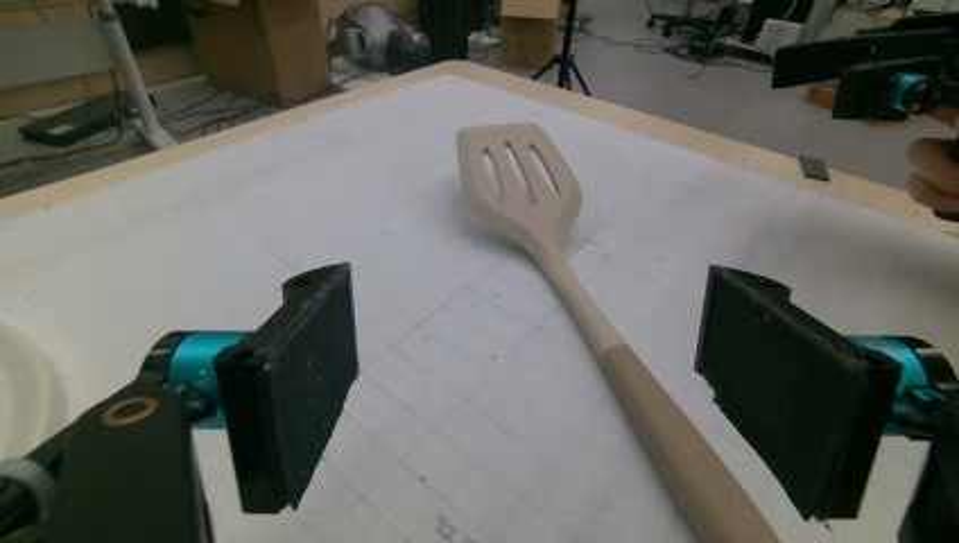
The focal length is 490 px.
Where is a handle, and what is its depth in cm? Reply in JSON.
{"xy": [724, 514], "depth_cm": 17.0}
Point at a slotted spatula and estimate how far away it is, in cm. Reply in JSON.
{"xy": [514, 184], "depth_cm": 31.5}
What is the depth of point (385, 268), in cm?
28.6
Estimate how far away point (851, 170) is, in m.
1.821
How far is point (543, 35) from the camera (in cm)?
246.0
